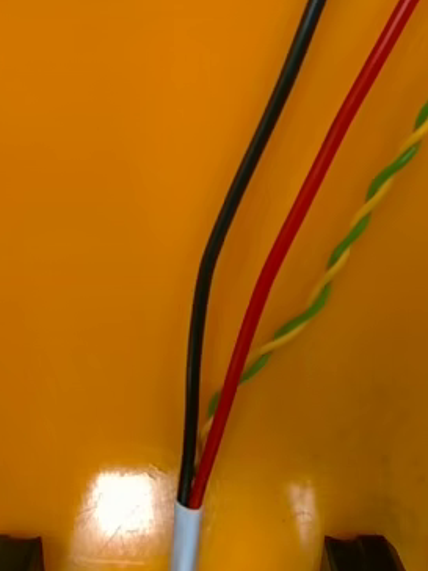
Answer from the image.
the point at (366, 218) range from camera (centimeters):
8
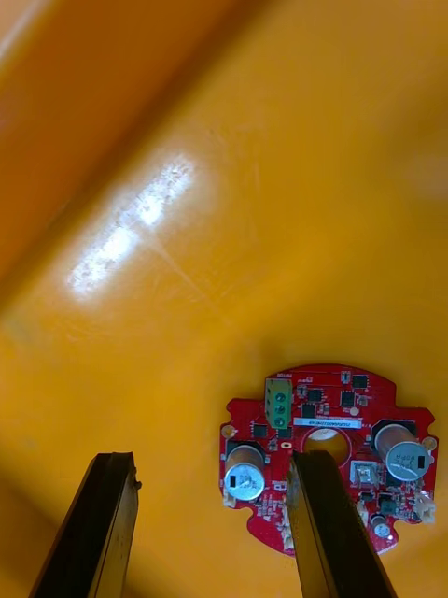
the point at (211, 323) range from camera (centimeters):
16
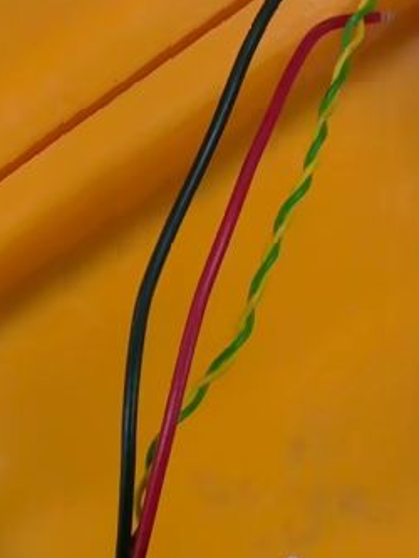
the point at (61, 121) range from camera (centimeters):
18
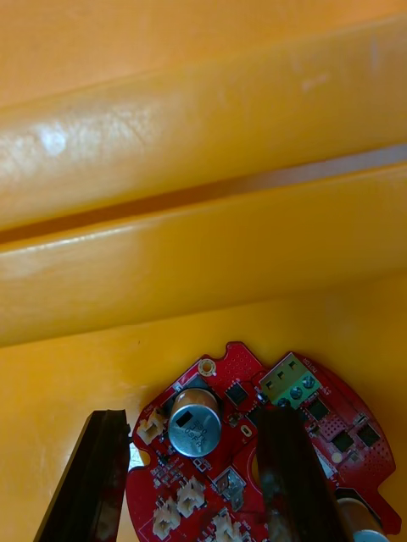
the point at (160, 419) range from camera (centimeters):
11
